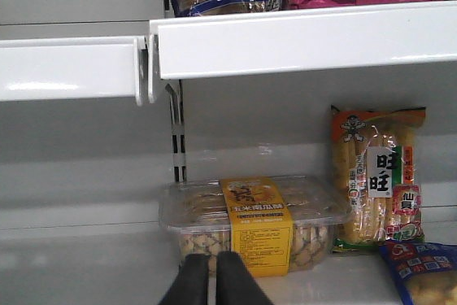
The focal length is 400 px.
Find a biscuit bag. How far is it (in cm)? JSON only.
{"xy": [373, 142], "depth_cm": 55.1}
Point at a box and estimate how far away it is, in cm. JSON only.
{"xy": [192, 207], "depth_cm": 51.8}
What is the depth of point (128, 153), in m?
0.600
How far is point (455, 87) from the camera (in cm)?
58.0
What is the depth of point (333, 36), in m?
0.205
